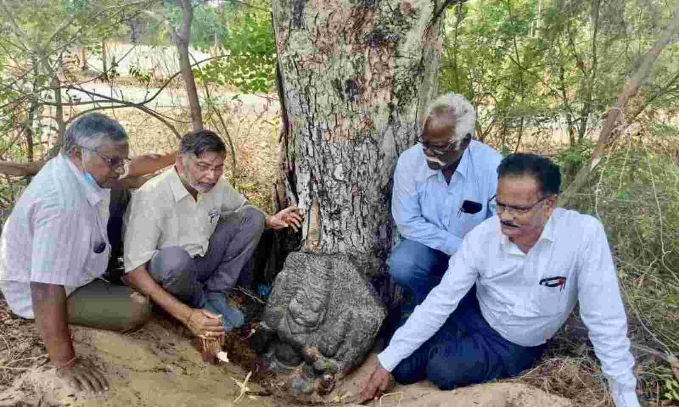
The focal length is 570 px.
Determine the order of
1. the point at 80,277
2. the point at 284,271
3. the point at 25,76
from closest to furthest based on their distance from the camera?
the point at 80,277 < the point at 284,271 < the point at 25,76

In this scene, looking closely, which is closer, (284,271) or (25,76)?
(284,271)

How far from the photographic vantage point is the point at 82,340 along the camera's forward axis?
282 centimetres

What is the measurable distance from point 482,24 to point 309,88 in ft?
8.92

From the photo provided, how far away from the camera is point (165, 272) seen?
300 centimetres

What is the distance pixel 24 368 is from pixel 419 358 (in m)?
1.93

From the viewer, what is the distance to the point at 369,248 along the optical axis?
3.49 m

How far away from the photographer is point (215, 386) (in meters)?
2.94

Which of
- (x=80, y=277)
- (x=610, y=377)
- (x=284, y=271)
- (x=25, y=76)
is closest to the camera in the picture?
(x=610, y=377)

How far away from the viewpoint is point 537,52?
5012 mm

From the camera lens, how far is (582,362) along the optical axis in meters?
2.83

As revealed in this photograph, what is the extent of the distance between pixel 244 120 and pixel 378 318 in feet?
12.1

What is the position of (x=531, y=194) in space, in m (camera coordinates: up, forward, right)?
(0.04, 2.39, 0.81)

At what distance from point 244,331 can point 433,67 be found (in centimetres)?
203

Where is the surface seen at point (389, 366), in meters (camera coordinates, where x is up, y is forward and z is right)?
(-0.79, 2.75, 0.24)

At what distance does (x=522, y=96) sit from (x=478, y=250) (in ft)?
9.49

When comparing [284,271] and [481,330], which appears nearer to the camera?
[481,330]

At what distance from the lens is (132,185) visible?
339cm

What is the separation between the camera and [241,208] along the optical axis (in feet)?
11.5

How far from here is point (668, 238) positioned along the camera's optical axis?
3.25 metres

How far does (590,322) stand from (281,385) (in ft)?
5.59

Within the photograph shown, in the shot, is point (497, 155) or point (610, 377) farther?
point (497, 155)

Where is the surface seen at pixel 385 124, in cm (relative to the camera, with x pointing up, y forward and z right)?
(46, 327, 27)
